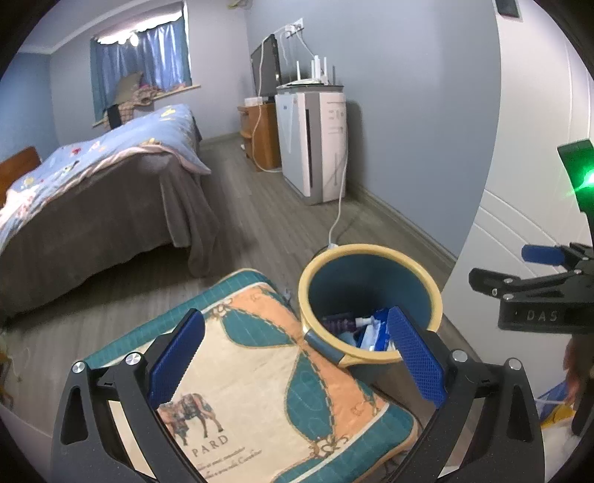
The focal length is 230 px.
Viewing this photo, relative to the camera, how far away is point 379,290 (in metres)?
0.499

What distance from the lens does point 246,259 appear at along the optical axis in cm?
86.0

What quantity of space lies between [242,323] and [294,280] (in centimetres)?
40.2

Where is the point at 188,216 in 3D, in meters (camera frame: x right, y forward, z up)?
(-0.370, 0.707, 0.099)

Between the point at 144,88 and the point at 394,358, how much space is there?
3790mm

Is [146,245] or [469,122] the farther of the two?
[146,245]

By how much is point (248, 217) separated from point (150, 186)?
54.9 centimetres

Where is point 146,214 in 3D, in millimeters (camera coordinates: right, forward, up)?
(-505, 640, 103)

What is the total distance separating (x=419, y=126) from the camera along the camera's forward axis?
2.098ft

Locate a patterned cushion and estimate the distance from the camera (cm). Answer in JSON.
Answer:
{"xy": [259, 382], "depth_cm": 28.9}

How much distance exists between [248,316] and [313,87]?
917 millimetres

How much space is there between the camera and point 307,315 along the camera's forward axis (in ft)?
1.095

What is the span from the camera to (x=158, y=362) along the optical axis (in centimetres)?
6.6

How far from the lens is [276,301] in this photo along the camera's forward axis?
0.409m

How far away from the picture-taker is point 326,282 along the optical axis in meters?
0.458

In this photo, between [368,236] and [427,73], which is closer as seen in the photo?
[427,73]

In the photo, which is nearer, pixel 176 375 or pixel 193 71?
pixel 176 375

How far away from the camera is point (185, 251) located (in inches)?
36.51
